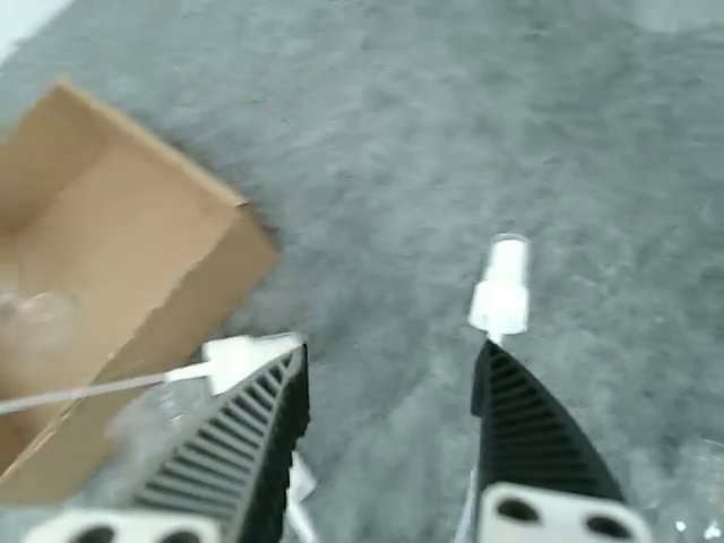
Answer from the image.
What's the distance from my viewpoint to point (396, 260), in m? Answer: 0.255 m
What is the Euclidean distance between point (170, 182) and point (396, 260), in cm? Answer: 14.7 cm
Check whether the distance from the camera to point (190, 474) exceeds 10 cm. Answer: no
